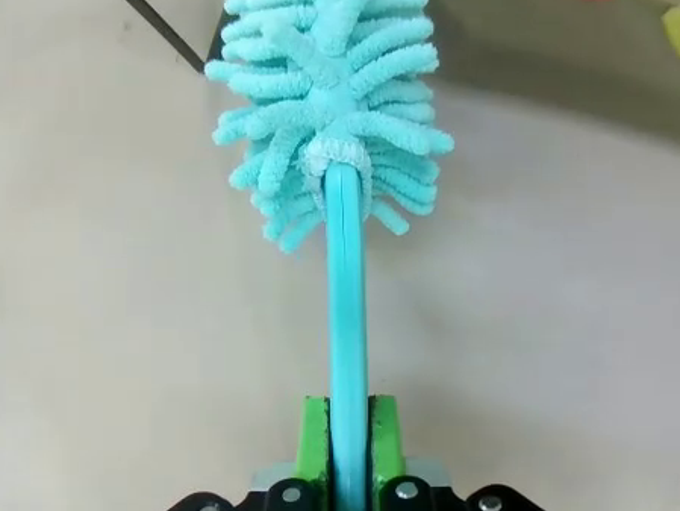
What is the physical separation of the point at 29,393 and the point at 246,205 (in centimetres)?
23.3

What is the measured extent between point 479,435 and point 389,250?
0.11m

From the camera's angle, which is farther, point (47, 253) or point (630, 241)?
point (47, 253)

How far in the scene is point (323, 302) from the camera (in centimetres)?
31.5

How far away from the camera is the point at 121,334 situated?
1.161ft

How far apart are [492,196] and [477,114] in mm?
48

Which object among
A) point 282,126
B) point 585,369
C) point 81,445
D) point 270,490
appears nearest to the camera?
point 270,490

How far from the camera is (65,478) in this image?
356 mm

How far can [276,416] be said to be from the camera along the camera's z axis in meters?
0.32

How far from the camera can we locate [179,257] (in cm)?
34.8

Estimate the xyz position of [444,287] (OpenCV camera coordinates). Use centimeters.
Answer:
(5.7, 1.7, 29.6)

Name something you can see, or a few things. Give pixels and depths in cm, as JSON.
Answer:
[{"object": "teal duster", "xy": [324, 75], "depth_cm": 14.0}]

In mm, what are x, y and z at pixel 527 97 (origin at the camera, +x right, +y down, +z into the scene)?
(107, -89, 293)

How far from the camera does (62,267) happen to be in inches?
14.88

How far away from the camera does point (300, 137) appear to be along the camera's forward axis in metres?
0.14

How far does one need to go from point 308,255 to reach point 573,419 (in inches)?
6.88

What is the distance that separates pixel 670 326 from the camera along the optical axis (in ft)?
0.84

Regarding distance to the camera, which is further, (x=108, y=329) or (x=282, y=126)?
(x=108, y=329)
